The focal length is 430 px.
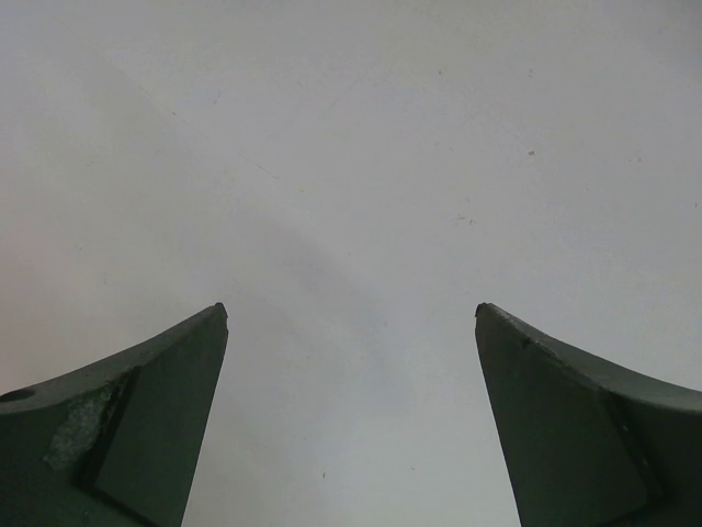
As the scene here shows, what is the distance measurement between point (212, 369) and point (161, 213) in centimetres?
17.6

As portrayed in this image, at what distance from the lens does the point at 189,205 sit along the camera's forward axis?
28.0 cm

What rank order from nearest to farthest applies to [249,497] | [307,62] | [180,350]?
[180,350] < [249,497] < [307,62]

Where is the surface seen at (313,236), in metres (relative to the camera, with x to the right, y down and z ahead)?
(-0.027, -0.020, 0.282)

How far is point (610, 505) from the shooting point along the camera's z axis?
7.5cm

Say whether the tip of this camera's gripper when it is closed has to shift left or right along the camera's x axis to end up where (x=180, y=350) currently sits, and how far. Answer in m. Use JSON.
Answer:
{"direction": "left", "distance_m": 0.043}

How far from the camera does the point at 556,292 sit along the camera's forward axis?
0.947 ft

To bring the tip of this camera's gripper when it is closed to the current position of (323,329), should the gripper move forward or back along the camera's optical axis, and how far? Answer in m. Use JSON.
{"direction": "forward", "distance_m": 0.126}

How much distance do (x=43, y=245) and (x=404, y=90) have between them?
25.9 cm

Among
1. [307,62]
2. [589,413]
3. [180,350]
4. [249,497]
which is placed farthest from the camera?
[307,62]

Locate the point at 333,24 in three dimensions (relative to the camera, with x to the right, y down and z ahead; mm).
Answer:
(-15, -171, 301)

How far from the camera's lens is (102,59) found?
28.8 centimetres

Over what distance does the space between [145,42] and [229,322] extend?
0.201 metres

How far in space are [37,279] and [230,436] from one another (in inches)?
6.19

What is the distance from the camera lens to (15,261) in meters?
0.269

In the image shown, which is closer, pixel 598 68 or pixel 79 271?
pixel 79 271

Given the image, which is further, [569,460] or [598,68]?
[598,68]

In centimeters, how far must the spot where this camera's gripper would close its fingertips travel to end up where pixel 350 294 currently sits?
13.0

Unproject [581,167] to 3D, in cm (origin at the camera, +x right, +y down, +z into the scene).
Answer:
(16.1, -7.0, 30.1)

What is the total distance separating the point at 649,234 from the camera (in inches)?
11.73

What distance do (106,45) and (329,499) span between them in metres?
0.333

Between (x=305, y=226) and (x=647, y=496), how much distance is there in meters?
0.238

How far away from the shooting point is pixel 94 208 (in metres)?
0.276

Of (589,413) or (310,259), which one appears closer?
(589,413)

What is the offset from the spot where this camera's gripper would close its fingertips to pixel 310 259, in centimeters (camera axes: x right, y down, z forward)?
(-2.7, -2.2, 13.1)

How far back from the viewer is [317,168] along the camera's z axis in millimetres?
288

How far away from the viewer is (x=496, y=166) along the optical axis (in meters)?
0.297
